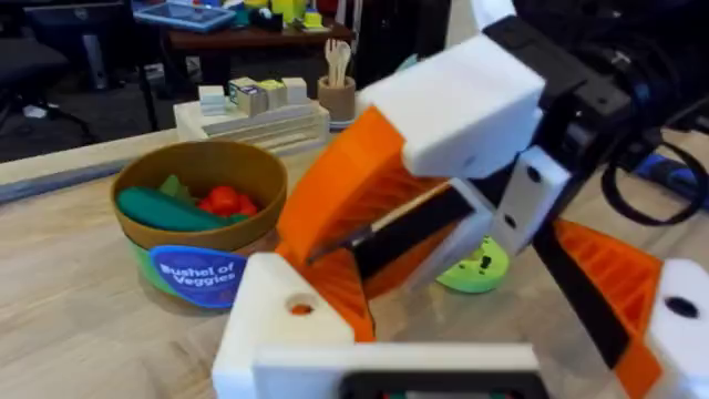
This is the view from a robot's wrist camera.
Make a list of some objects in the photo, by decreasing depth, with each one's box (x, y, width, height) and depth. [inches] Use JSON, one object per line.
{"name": "black office chair", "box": [0, 39, 97, 105], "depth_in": 73.8}
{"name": "wooden desk", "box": [168, 19, 185, 32], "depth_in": 55.8}
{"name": "wooden utensil", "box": [325, 39, 13, 46], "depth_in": 25.5}
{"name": "wooden utensil", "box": [337, 41, 14, 47], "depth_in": 24.9}
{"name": "brown cup", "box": [318, 76, 38, 46], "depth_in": 24.3}
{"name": "small toy block", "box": [282, 78, 28, 27], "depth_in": 22.5}
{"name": "brown cup", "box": [111, 141, 176, 111], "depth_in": 15.4}
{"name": "green toy slice", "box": [436, 236, 72, 58], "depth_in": 15.2}
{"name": "red toy tomato", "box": [239, 194, 19, 22], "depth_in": 14.7}
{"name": "red toy tomato", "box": [206, 186, 36, 30], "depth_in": 14.2}
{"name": "green toy slice", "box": [158, 174, 37, 31], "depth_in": 14.2}
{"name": "wooden desk", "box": [0, 176, 709, 223], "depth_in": 12.9}

